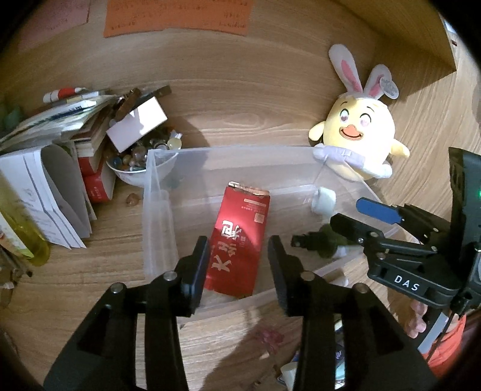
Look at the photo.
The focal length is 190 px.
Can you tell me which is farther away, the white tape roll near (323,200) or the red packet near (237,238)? The white tape roll, it's more distant.
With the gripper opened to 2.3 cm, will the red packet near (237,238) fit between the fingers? no
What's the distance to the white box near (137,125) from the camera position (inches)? Roughly 7.0 in from the viewpoint.
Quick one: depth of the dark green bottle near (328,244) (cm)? The camera is 18.5 cm from the dark green bottle near (328,244).
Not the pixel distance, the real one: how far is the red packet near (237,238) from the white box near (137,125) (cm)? Best guess: 17.2 cm.
